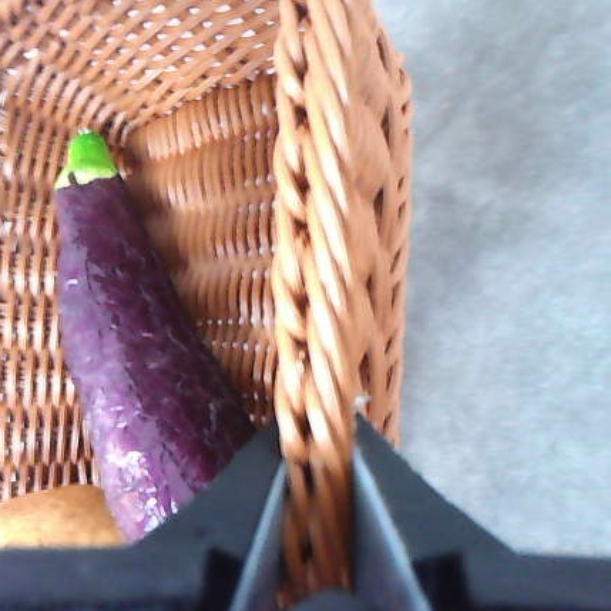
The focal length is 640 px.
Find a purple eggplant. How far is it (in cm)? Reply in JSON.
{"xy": [137, 363], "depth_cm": 19.5}
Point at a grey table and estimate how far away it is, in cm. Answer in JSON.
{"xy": [571, 248], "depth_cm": 24.8}
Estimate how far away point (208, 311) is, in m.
0.225
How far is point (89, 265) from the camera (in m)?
0.216
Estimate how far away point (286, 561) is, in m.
0.089
